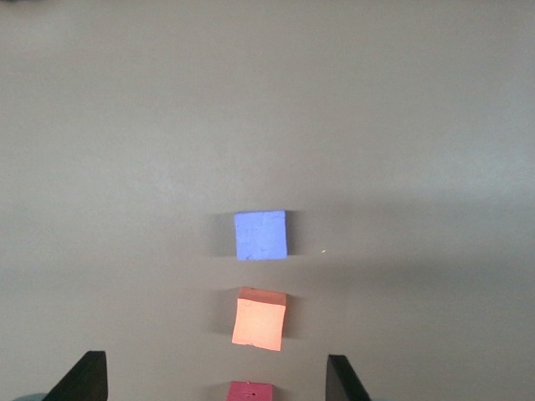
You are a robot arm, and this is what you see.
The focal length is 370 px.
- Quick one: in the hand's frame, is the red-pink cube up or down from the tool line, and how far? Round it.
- down 19 centimeters
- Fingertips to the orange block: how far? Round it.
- 31 centimeters
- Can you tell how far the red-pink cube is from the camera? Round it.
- 50 centimeters
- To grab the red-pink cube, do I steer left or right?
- right
